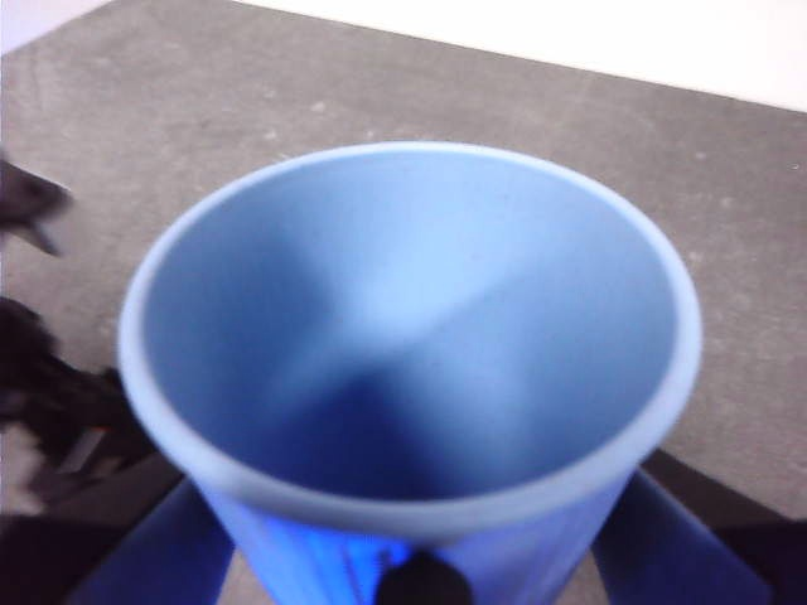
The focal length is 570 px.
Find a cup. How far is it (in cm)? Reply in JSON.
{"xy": [401, 352], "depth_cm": 13.0}
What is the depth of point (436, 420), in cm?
13.6
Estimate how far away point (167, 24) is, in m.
0.77
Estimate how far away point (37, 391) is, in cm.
28.9
